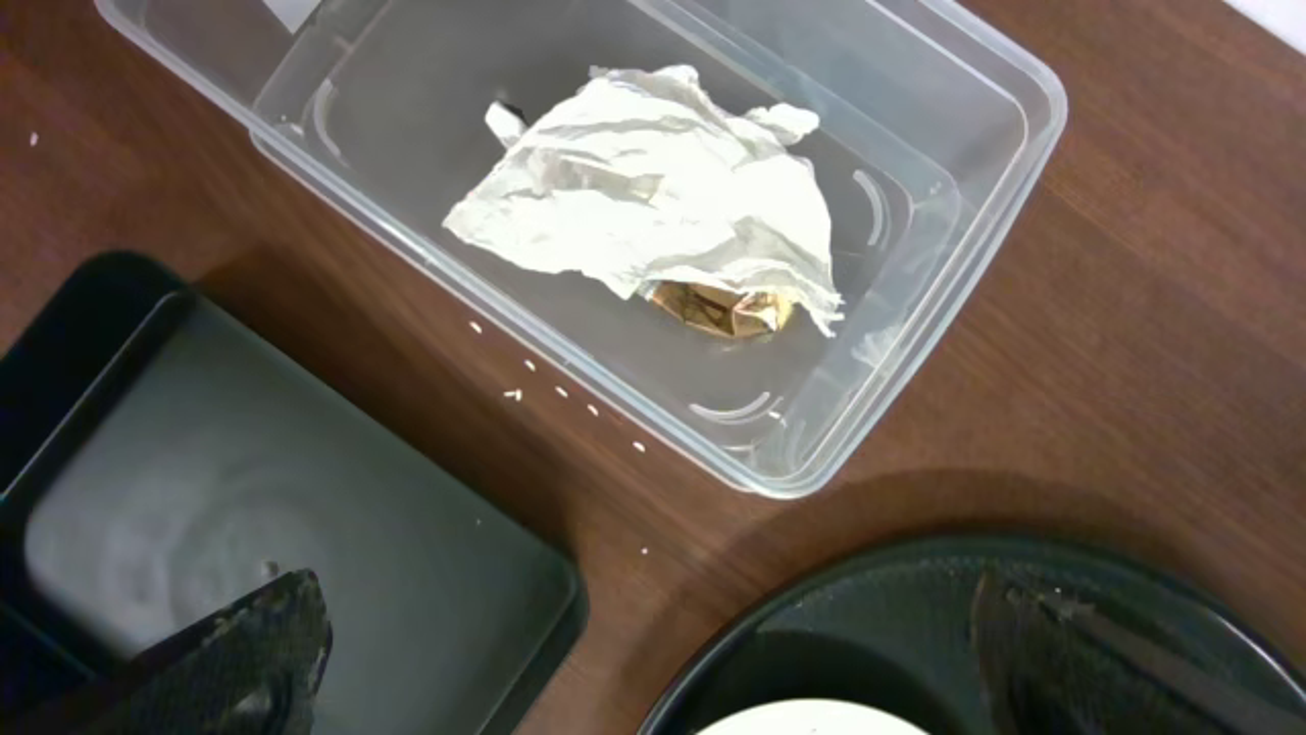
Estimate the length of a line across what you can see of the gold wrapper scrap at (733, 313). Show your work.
Physical size ≈ 6.1 cm
Opposite edges: (653, 302), (786, 321)
Apparent size = √((786 − 653)² + (321 − 302)²) = 134 px
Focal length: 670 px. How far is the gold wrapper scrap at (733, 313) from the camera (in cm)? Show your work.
Depth = focal length × physical size / apparent size = 670 × 6.1 / 134 = 30.5 cm
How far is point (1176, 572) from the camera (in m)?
0.319
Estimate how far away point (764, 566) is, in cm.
31.8
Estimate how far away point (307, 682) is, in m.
0.092
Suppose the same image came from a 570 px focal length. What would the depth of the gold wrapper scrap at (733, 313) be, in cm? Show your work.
Depth = focal length × physical size / apparent size = 570 × 6.1 / 134 = 25.9 cm
